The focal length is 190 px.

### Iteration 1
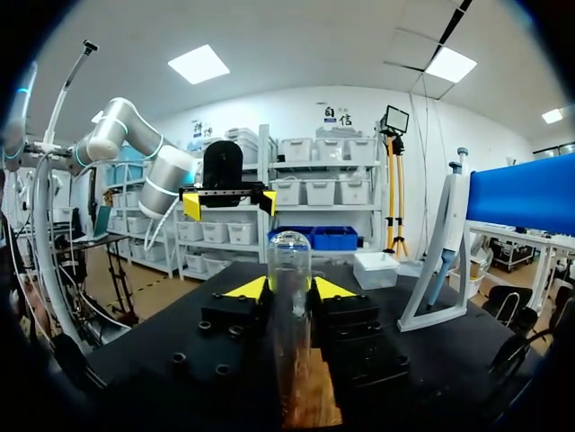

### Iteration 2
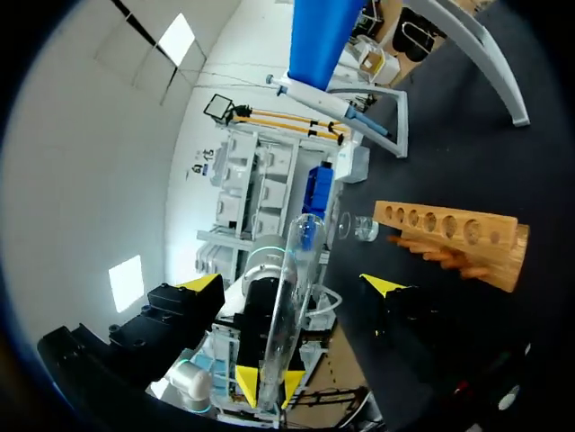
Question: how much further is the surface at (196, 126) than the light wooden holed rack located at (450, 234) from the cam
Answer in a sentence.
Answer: The extra depth of the surface at (196, 126) over the light wooden holed rack located at (450, 234) is 2.11 m.

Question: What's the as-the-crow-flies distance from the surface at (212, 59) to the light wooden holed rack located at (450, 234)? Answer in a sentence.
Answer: Taking depth into account, the surface at (212, 59) and the light wooden holed rack located at (450, 234) are 3.48 m apart.

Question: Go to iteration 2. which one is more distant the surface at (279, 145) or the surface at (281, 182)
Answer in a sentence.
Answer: Checking the surface at (279, 145) against the surface at (281, 182), the farther from the camera turns out to be the surface at (279, 145).

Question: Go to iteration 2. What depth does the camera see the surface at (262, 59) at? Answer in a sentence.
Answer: Measured from the camera, the surface at (262, 59) is 2.20 m away.

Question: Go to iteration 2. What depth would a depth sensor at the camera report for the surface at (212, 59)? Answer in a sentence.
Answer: The range from the camera to the surface at (212, 59) is 2.15 m.

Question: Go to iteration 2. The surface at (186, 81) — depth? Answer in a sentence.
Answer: Seen from the camera, the surface at (186, 81) lies at a depth of 1.93 m.

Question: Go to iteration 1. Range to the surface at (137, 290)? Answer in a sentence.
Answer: The surface at (137, 290) lies at roughly 1.54 m from the camera.

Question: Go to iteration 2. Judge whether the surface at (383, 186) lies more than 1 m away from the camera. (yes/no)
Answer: No

